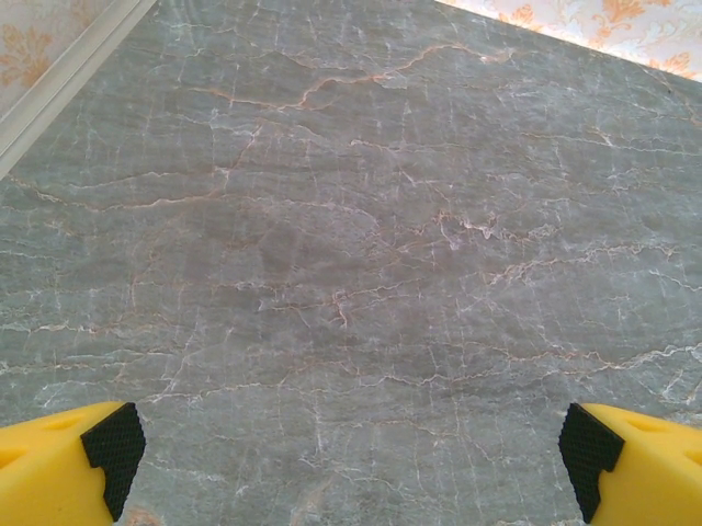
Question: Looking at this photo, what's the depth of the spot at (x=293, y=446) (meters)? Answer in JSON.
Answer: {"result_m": 0.217}

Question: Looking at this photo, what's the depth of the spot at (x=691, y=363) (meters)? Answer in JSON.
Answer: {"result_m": 0.255}

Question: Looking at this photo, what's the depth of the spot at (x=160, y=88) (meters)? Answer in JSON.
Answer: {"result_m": 0.310}

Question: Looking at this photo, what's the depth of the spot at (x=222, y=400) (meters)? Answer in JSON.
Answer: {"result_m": 0.223}

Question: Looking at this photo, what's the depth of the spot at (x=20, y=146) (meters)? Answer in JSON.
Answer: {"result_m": 0.279}

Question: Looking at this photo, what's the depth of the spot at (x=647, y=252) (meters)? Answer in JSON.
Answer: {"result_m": 0.287}

